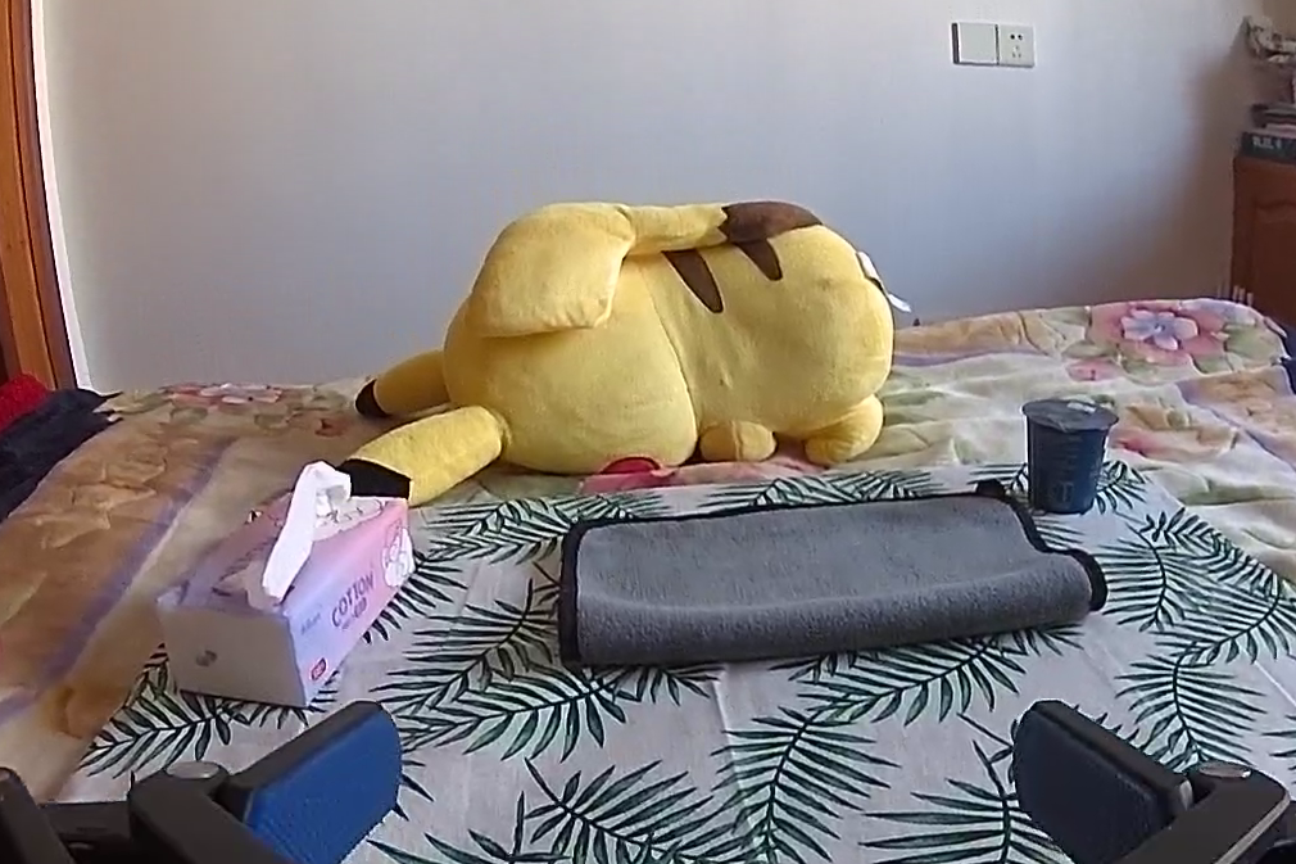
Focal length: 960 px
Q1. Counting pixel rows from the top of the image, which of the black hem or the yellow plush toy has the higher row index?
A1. the black hem

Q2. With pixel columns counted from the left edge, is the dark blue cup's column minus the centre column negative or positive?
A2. positive

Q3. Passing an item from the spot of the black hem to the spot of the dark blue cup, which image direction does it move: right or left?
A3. right

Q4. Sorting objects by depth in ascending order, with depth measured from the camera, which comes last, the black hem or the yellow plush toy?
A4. the yellow plush toy

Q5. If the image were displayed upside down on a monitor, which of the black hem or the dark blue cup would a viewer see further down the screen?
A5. the dark blue cup

